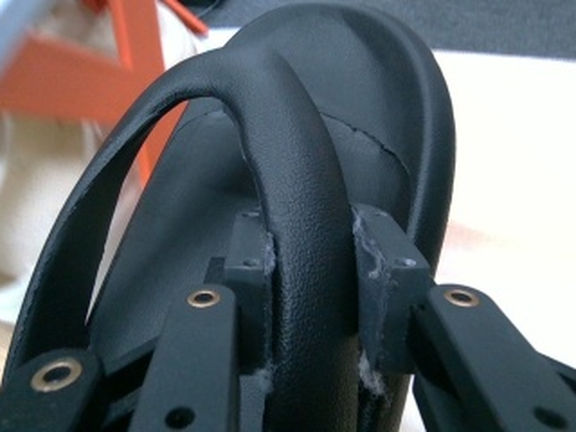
Operator: Let me know the depth of the surface at column 83, row 150. Give it in millimeters. Reply in plain English.
Robot: The picture puts the surface at column 83, row 150 at a depth of 275 millimeters.
Operator: Camera distance of the surface at column 144, row 51 (millimeters)? Reply in plain English.
Robot: The range from the camera to the surface at column 144, row 51 is 206 millimeters.
Operator: Please tell me the depth of the surface at column 301, row 249 as seen from the camera. Give it in millimeters. Reply in plain English.
Robot: Measured from the camera, the surface at column 301, row 249 is 83 millimeters away.
Operator: Pick the farther one: the surface at column 121, row 308 or the surface at column 296, row 207. Reply in plain English.
Robot: Between the surface at column 296, row 207 and the surface at column 121, row 308, the one that lies farther from the camera is the surface at column 121, row 308.
Operator: The surface at column 2, row 182 vs the surface at column 134, row 247: is the first one nearer the camera? (yes/no)
Robot: no
Operator: Kindly provide the distance between the surface at column 2, row 182 and the surface at column 83, row 150. Give it in millimeters. Reply in plain English.
Robot: In the real scene, the surface at column 2, row 182 and the surface at column 83, row 150 are separated by 54 millimeters, point to point.
